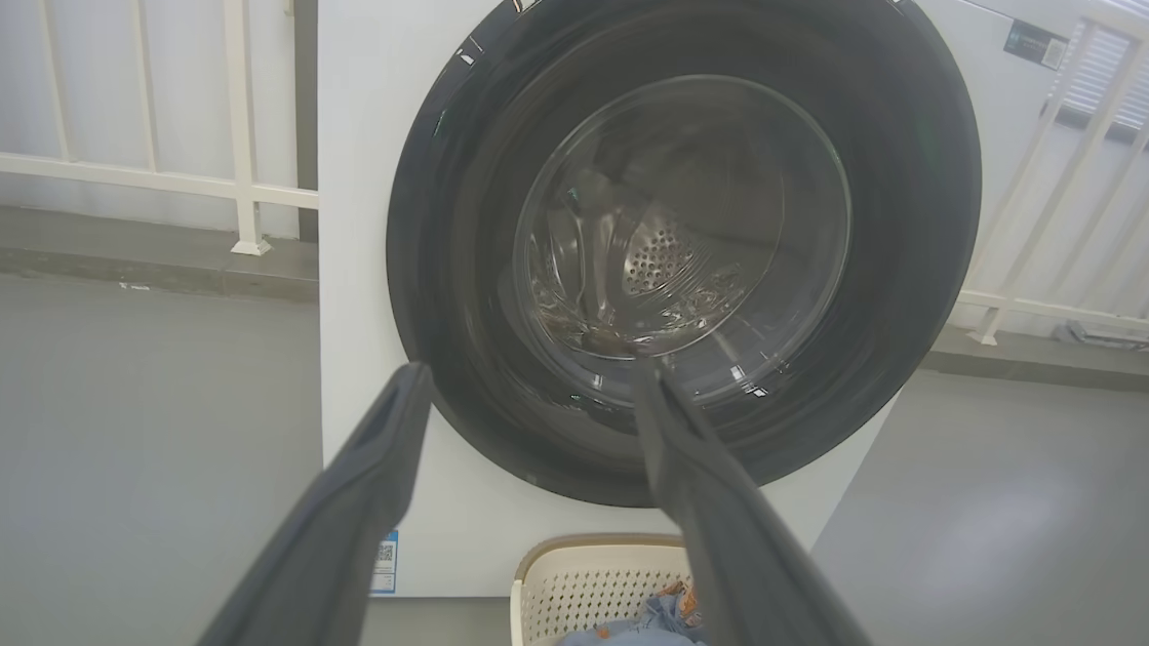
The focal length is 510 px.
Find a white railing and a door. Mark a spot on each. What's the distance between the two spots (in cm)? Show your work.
White railing: at (238, 131), depth: about 103.5 cm
Door: at (464, 234), depth: about 37.9 cm
Gap in the image plane: about 63.2 cm
Depth gap = 103.5 - 37.9 = 65.6 cm
Distance = sqrt(gap in the image plane^2 + depth gap^2) = sqrt(63.2^2 + 65.6^2) = 91.1 cm
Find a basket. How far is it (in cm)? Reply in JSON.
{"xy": [566, 582], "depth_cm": 54.0}
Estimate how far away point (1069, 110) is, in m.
1.23
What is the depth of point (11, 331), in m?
0.88
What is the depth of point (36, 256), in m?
1.02
